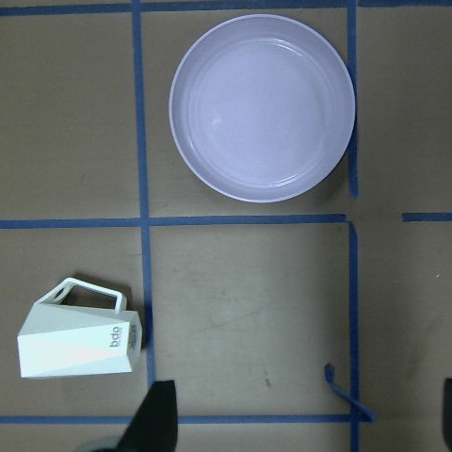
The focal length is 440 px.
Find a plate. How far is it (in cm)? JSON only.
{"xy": [262, 99], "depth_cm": 48.9}
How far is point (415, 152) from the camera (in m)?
0.495
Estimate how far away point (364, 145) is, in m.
0.496
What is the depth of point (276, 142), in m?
0.492
